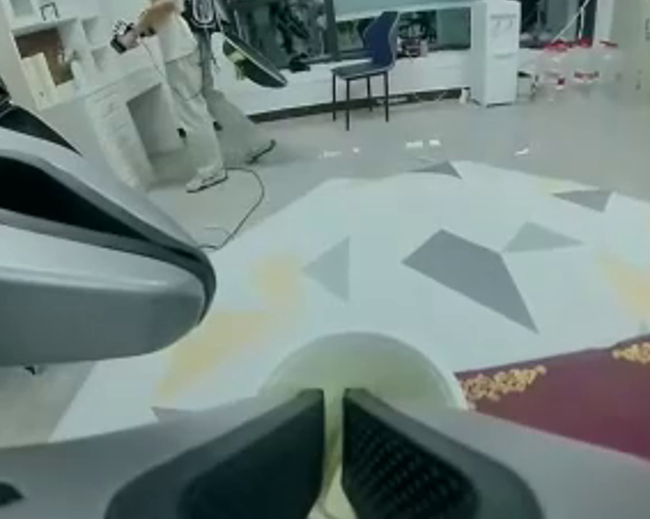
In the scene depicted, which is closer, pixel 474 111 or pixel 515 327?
pixel 515 327

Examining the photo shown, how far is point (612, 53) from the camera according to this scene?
2141 mm

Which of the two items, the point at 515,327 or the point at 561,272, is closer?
the point at 515,327

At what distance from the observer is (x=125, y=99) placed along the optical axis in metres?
1.917

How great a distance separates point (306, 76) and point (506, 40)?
1632 mm

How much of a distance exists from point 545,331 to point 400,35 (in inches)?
128.95

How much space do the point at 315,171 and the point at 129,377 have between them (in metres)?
1.901

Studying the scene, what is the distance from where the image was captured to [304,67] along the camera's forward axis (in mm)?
2749

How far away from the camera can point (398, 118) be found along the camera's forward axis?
249.1 cm

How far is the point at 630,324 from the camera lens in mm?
190

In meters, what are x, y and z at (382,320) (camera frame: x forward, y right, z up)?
(0.231, 0.039, -0.042)

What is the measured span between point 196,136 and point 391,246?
1.864 metres

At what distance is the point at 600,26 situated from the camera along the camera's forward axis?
2.255m

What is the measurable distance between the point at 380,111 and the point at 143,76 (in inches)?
73.44

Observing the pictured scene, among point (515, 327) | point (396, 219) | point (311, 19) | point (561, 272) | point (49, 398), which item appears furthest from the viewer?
point (311, 19)

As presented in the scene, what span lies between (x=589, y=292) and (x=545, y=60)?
3.045m

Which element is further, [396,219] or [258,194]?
[258,194]

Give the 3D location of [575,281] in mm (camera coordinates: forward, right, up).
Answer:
(227, 189, -20)

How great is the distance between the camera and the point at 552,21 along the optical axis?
101.31 inches

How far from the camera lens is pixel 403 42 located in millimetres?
2672

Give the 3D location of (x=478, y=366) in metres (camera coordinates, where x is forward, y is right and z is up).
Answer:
(0.196, 0.092, -0.066)

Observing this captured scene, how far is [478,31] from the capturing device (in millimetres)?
2160

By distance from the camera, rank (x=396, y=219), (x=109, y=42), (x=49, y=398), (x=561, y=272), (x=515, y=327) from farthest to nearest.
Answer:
(x=109, y=42) → (x=49, y=398) → (x=396, y=219) → (x=561, y=272) → (x=515, y=327)
